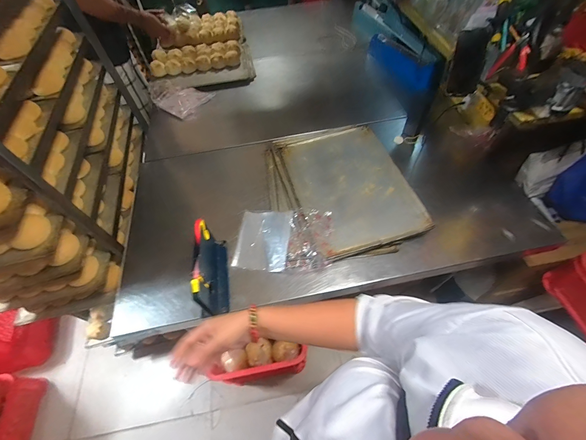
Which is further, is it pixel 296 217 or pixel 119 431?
pixel 119 431

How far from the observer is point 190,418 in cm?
117.1

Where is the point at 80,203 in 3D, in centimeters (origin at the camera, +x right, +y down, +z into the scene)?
(-63.5, -5.0, 82.0)

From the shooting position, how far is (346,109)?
1381 millimetres

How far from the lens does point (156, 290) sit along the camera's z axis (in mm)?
727

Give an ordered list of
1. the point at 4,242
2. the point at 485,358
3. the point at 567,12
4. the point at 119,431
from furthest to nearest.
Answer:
the point at 119,431 > the point at 567,12 > the point at 4,242 > the point at 485,358

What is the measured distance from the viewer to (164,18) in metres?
1.387

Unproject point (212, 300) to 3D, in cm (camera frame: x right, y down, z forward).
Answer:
(-19.7, 19.7, 67.2)

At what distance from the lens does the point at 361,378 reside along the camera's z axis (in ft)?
1.046

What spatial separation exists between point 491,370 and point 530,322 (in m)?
0.051

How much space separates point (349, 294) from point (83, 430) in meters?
1.304

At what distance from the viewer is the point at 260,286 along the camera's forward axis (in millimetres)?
721

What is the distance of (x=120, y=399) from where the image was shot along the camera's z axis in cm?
121.8

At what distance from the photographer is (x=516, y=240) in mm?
809

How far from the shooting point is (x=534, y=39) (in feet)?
2.497

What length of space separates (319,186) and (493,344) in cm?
65.8

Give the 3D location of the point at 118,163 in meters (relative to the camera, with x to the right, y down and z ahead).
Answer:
(-0.683, -0.222, 1.075)

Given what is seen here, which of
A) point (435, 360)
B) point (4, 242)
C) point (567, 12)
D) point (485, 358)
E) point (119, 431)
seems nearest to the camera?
point (485, 358)

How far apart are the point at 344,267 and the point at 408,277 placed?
164 millimetres

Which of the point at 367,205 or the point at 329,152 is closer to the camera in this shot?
the point at 367,205

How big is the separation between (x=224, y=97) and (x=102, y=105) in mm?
493

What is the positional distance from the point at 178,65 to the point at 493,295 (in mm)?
1738

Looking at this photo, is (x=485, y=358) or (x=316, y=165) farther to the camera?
(x=316, y=165)
